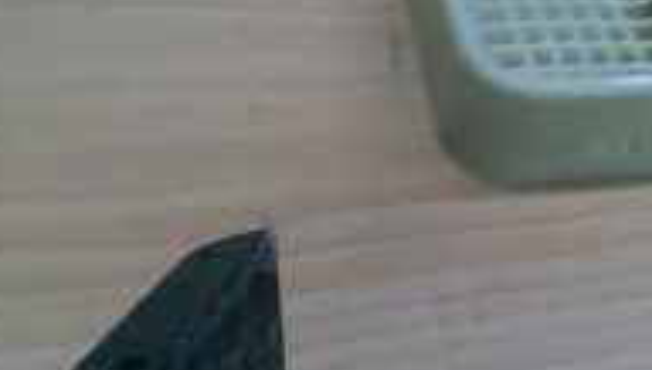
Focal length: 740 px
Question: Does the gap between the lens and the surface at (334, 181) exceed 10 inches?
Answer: nope

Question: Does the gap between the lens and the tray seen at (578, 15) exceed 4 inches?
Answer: yep

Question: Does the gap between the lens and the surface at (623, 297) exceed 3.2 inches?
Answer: yep

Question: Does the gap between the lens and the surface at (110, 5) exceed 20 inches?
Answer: nope

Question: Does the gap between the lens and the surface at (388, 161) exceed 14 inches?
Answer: nope

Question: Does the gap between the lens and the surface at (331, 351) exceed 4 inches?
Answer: yep

